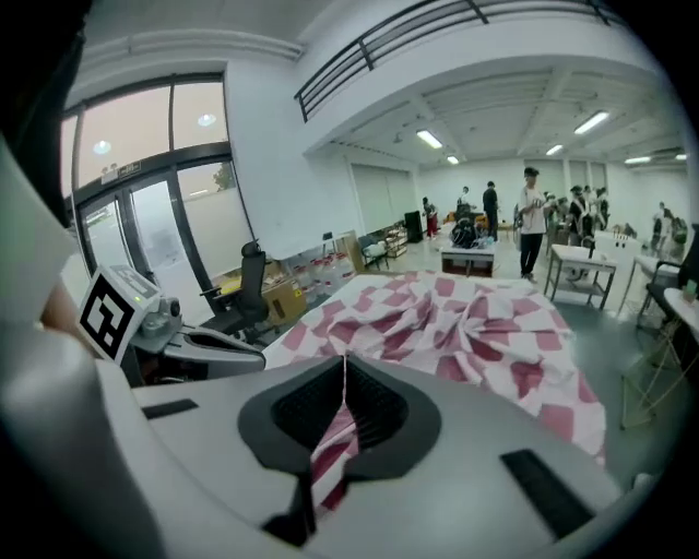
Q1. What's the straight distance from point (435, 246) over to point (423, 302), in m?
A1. around 4.352 m

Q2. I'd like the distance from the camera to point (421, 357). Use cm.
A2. around 30.2 cm

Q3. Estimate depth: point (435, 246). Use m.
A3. around 4.062 m

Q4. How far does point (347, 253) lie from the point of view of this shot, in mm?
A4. around 2714 mm

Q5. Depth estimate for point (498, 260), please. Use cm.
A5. around 271.0 cm

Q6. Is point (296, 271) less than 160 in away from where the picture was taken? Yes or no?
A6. yes

